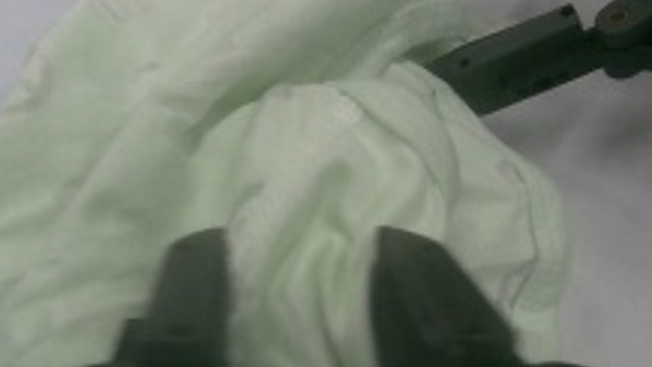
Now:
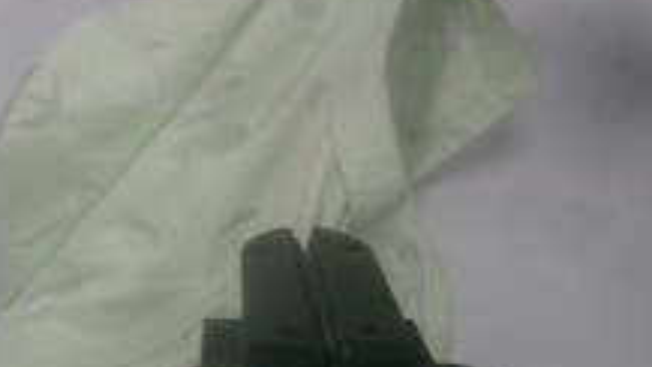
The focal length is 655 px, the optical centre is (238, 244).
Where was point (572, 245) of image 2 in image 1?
out of view
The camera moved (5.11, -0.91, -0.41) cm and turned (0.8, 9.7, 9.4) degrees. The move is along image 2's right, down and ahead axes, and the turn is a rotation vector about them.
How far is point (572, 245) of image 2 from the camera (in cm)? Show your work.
Same point in image 1: out of view, so can't triangulate
Depth ≈ 20.9 cm
